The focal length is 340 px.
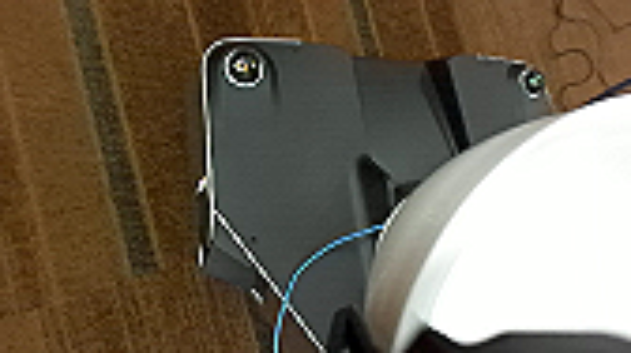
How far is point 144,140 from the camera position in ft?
2.201

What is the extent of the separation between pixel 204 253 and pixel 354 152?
0.790 ft

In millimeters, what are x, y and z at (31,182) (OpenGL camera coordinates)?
(-508, -10, -609)

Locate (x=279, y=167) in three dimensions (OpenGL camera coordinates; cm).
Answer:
(-4.7, 1.2, -44.8)

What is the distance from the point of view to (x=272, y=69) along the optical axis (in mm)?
476

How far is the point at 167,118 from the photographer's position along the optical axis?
68.8cm

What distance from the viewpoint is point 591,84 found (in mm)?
1175

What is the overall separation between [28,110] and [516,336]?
79.8 centimetres

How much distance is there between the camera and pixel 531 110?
24.75 inches

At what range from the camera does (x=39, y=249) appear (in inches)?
23.69

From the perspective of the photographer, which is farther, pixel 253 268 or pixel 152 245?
pixel 152 245

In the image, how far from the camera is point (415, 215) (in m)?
0.179

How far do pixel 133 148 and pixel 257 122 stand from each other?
1.142 ft

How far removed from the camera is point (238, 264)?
41.2 centimetres

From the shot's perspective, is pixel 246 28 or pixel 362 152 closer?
pixel 362 152

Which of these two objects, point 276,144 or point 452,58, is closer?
point 276,144

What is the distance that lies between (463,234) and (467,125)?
0.477 meters
